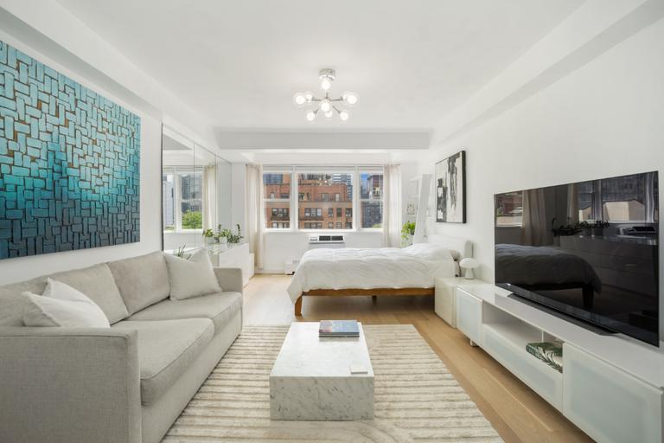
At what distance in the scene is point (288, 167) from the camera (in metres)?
6.88

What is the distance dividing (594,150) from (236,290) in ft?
10.2

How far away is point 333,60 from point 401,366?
256 centimetres

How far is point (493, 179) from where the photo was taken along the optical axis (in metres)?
3.63

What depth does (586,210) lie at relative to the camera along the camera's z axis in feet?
6.60

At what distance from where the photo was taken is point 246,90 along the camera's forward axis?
3537 mm

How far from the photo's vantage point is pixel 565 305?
2.19 meters

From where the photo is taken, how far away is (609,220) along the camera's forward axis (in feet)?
6.07

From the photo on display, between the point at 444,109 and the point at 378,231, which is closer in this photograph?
the point at 444,109

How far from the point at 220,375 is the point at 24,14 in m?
2.49

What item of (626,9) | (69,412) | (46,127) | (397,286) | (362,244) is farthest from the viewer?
(362,244)

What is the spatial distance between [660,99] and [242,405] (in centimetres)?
295

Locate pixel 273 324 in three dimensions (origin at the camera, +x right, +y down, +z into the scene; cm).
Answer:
(-63, 110, 362)

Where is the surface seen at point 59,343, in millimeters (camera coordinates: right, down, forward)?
(-1178, 528, 1451)

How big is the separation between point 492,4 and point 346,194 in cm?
503

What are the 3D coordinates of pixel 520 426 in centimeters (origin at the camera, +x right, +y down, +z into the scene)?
(104, 113, 185)

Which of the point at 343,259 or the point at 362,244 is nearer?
the point at 343,259

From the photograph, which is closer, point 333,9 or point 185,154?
point 333,9

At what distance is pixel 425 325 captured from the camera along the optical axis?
11.6 feet

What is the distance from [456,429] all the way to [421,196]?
12.6 ft

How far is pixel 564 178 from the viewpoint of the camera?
2.56 m

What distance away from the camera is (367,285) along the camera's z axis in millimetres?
3980

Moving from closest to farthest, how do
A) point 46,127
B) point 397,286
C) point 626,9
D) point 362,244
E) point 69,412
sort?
1. point 69,412
2. point 626,9
3. point 46,127
4. point 397,286
5. point 362,244
